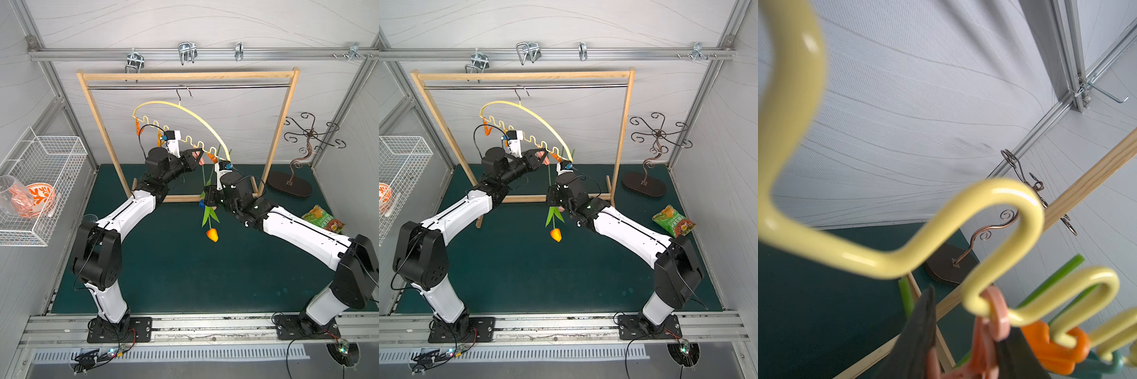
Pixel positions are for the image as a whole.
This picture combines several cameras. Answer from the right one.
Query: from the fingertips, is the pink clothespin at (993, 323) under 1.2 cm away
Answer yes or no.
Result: No.
